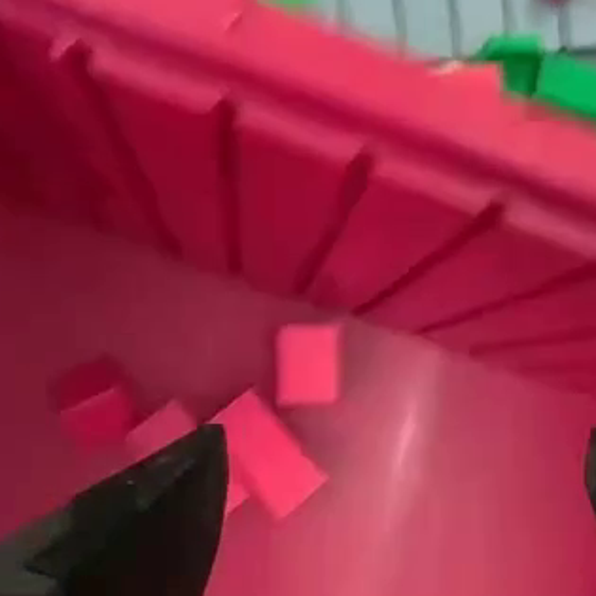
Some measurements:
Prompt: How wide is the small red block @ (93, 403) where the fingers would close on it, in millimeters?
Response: About 32 millimeters

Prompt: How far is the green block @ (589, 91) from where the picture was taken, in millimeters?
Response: About 346 millimeters

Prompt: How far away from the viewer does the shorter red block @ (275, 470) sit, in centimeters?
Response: About 30.2 centimeters

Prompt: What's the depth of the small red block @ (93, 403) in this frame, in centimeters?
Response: About 28.8 centimeters

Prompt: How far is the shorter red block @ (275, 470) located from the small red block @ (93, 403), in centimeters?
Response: About 9.2 centimeters

